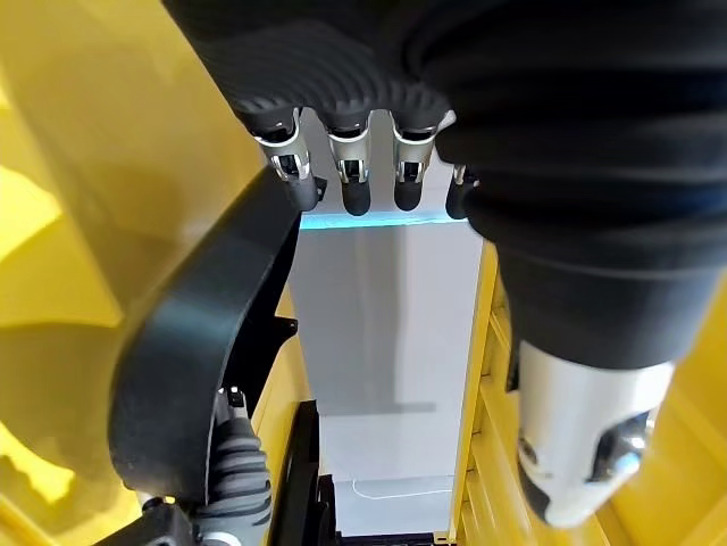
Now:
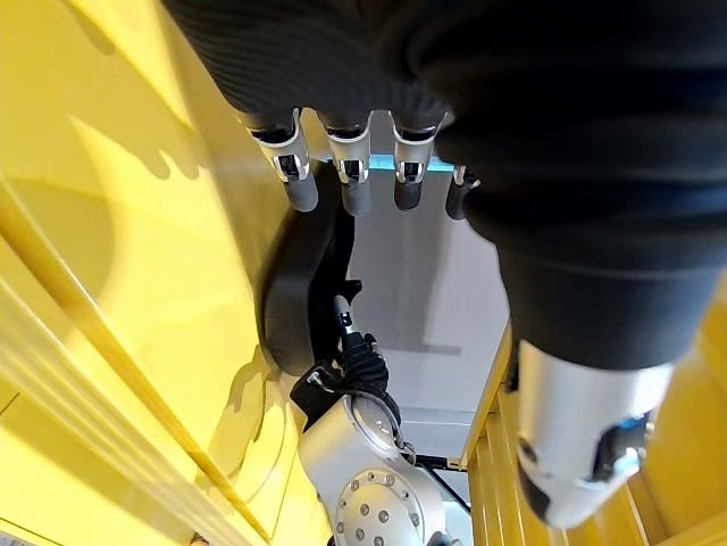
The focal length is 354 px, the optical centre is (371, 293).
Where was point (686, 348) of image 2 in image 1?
on the gripper
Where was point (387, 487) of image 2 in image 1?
out of view
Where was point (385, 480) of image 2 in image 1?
out of view
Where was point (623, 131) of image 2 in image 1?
on the gripper
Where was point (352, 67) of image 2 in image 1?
on the gripper
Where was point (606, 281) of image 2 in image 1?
on the gripper
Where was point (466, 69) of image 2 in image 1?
on the gripper
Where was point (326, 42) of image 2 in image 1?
on the gripper
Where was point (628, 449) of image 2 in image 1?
on the gripper
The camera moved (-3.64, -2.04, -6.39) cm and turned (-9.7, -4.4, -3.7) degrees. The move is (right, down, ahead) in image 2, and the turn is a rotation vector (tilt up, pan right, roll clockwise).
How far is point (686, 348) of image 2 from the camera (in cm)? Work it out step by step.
Same point in image 1: it moves with the camera, so can't triangulate
Depth by eye ≈ 5.9 cm
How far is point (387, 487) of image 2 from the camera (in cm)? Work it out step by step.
Same point in image 1: out of view, so can't triangulate
Depth by eye ≈ 24.3 cm
